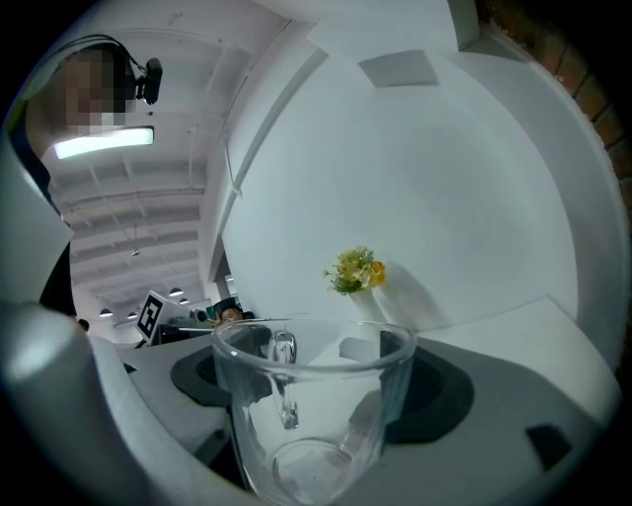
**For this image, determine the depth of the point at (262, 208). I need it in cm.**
Along the camera's viewing axis, the point at (262, 208) is 101.5 cm out.

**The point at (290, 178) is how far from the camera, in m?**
The depth of the point at (290, 178) is 0.764 m.

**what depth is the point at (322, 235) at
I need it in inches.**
The depth of the point at (322, 235) is 26.4 in.

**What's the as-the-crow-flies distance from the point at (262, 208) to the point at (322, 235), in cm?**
The vector from the point at (262, 208) to the point at (322, 235) has a length of 59.5 cm.

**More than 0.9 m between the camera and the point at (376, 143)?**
No

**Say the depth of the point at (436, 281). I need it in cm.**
Measured from the camera, the point at (436, 281) is 37.8 cm away.

